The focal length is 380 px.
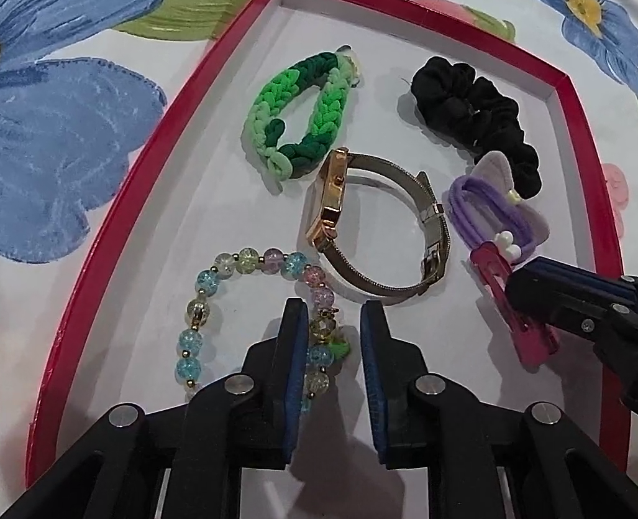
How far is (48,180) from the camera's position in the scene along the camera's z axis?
12.3cm

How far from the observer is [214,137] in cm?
15.3

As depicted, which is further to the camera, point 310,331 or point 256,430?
point 310,331

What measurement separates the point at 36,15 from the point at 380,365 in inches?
9.56

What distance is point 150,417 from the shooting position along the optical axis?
2.90 inches

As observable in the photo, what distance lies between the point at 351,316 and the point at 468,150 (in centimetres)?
11.4

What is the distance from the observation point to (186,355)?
0.394 feet

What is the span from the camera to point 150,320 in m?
0.12

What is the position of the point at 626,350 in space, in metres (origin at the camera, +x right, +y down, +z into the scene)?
(0.091, 0.031, 0.085)

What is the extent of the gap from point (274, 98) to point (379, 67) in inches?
2.99

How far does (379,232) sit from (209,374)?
88mm

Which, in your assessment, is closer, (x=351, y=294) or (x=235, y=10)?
(x=351, y=294)

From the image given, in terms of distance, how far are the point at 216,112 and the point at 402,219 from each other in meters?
0.09

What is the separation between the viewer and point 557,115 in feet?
0.70

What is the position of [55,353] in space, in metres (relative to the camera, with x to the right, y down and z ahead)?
(-0.077, 0.030, 0.091)

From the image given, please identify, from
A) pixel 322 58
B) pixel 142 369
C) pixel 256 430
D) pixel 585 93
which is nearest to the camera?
pixel 256 430

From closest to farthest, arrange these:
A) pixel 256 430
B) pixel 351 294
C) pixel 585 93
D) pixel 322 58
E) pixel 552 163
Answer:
pixel 256 430 → pixel 351 294 → pixel 322 58 → pixel 552 163 → pixel 585 93

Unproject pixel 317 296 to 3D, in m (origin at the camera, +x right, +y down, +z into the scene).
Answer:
(-0.001, 0.014, 0.140)

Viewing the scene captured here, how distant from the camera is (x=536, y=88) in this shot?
0.730 ft

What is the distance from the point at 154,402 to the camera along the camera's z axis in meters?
0.11

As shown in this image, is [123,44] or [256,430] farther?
[123,44]

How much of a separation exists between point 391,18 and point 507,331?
0.20 m

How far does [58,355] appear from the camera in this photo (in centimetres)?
9.2
